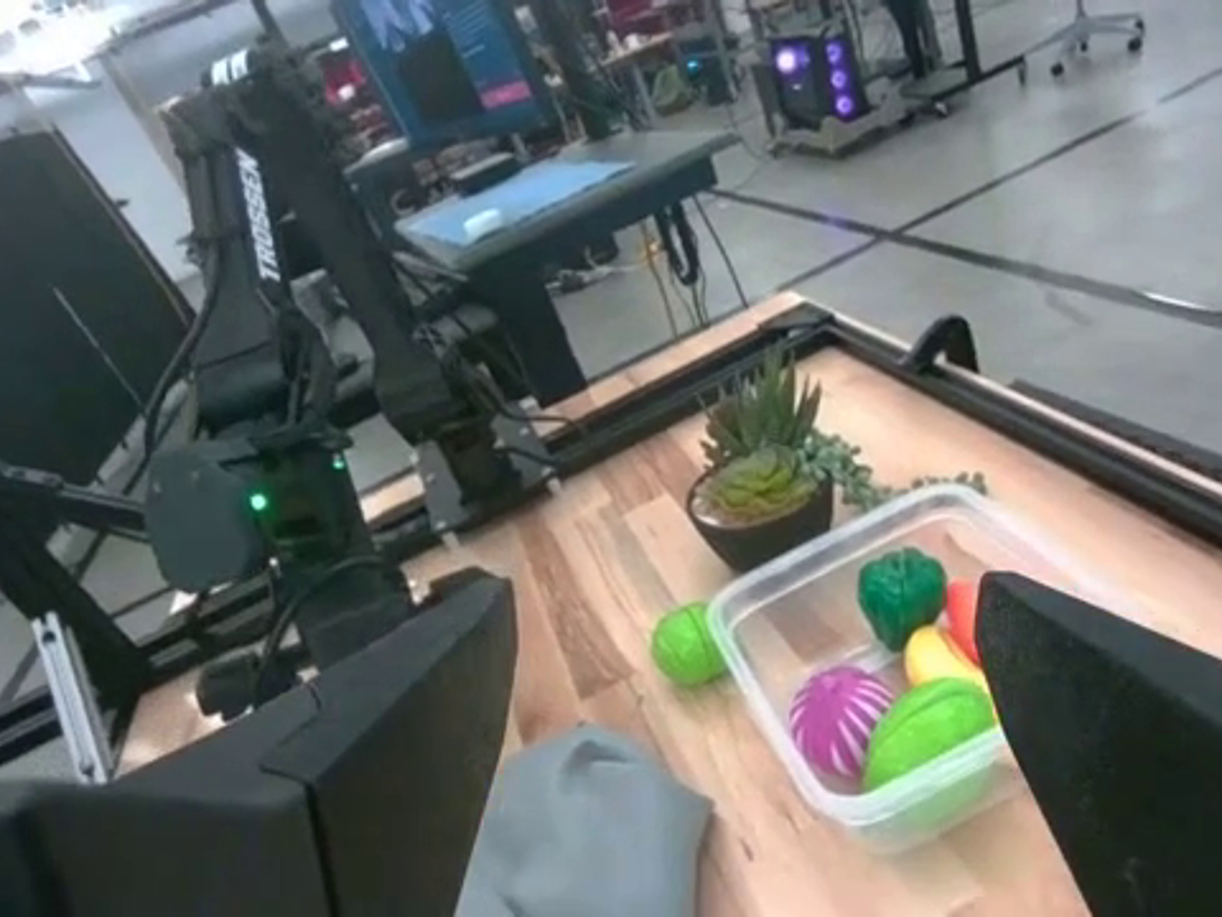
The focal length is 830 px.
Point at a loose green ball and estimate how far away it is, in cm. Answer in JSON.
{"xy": [686, 645], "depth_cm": 49.4}
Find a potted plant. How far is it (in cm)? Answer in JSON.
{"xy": [762, 472], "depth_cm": 53.9}
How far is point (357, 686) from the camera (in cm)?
7.3
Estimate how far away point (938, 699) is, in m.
0.368
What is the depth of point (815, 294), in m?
3.164
